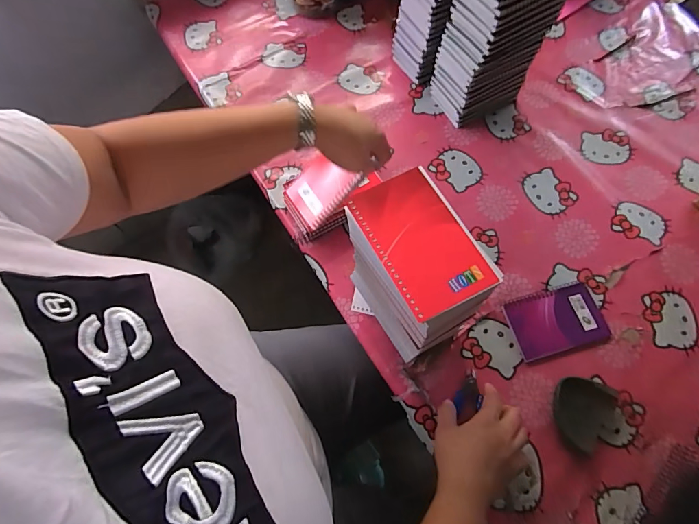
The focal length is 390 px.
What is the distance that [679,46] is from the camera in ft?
2.448

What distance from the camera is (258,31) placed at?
0.779 metres

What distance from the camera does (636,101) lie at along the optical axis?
2.286 feet

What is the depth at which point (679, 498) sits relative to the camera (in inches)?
18.10

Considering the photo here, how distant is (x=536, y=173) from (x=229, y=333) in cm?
57.2

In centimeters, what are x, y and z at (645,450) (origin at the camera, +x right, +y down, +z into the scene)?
(36.5, 23.2, 48.2)

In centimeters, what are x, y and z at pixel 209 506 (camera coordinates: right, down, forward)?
(-7.0, 12.2, 19.5)

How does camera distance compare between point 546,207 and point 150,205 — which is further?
point 546,207

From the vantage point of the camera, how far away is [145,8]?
801 millimetres

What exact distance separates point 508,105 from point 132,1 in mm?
778

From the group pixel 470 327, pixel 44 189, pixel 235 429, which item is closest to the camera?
pixel 235 429

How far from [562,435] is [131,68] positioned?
1.057 meters

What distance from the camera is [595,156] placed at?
65.8 cm

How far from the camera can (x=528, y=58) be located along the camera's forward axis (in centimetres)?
61.3

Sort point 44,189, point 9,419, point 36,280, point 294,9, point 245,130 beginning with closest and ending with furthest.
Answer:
point 9,419 → point 36,280 → point 44,189 → point 245,130 → point 294,9

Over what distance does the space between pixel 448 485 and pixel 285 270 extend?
104.0cm

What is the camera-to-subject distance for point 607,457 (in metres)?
0.479

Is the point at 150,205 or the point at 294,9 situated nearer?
the point at 150,205

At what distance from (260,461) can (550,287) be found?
486mm

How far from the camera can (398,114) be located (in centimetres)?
69.5

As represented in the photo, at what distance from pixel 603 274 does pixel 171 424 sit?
59.7 centimetres

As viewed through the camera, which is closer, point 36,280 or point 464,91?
point 36,280

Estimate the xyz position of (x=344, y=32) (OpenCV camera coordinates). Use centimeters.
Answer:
(-1.1, -45.4, 77.3)
